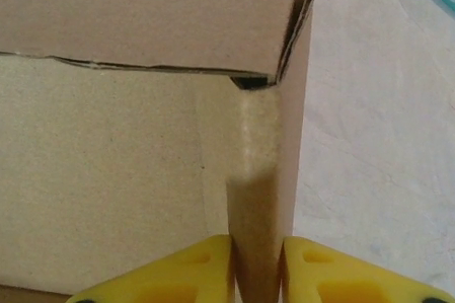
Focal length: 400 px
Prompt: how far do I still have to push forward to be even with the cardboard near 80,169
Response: 5.4 centimeters

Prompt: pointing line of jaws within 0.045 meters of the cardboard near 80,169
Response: no

